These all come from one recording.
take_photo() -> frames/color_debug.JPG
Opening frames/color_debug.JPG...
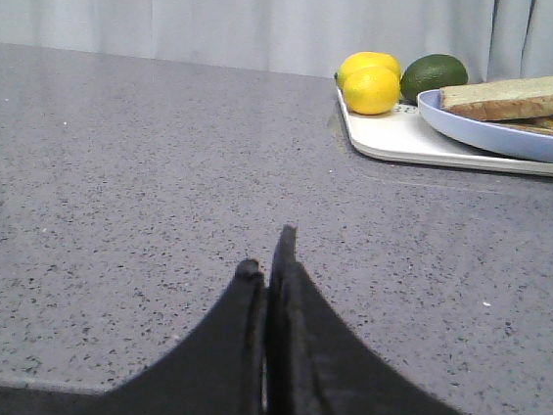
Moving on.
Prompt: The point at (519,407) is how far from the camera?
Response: 20.1 centimeters

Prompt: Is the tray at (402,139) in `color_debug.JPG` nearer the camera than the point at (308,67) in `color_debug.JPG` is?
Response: yes

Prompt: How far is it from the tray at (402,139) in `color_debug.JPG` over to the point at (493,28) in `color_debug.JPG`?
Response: 35.4 centimeters

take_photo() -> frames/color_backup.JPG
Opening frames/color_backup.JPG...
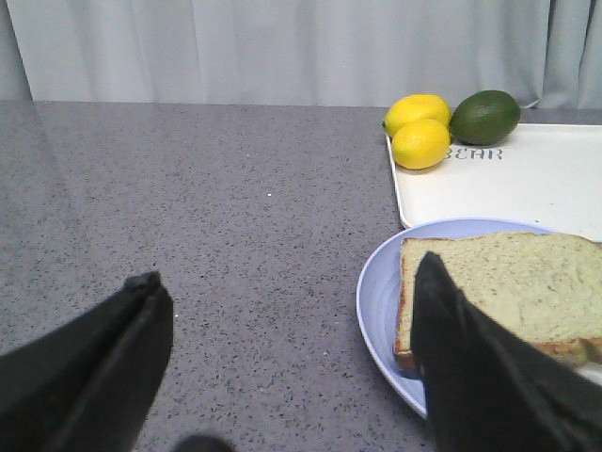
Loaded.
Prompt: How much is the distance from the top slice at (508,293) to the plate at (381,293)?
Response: 9.2 centimeters

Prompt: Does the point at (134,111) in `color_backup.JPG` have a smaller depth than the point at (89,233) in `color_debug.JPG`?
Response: no

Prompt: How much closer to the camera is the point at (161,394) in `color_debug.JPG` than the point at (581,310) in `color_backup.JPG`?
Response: 23.0 centimeters

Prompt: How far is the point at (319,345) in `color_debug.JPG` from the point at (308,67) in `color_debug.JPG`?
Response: 72.4 centimeters

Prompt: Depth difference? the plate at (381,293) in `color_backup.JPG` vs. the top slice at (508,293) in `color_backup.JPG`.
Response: 5.1 centimeters

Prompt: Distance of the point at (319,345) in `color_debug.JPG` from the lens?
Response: 8.0 centimeters

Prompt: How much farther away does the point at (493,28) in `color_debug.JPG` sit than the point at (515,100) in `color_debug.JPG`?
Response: 25.4 centimeters

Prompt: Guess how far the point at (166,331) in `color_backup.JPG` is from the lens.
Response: 10.4 centimeters

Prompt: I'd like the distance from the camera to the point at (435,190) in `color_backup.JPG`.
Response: 51.5 centimeters

